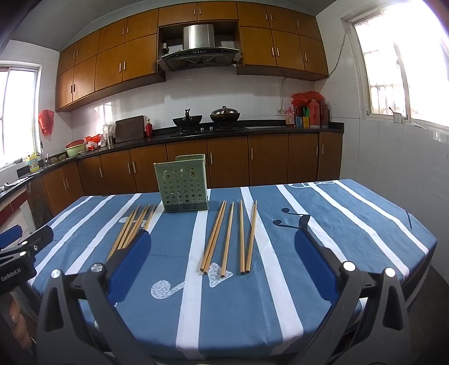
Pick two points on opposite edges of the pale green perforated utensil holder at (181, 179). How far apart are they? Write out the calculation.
Actual span ≈ 13.1 cm
Edge pixels: (158, 185), (206, 181)
Apparent span = √((206 - 158)² + (185 - 181)²) = 48 px
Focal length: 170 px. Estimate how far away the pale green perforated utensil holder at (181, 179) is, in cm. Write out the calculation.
Depth = focal length · actual span / apparent span = 170 · 13.1 / 48 = 46.4 cm
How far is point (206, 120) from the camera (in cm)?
201.4
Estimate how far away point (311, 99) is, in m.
1.727
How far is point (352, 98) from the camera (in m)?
1.325
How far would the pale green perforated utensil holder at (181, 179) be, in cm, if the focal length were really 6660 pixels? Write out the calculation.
Depth = focal length · actual span / apparent span = 6660 · 13.1 / 48 = 1817.6 cm
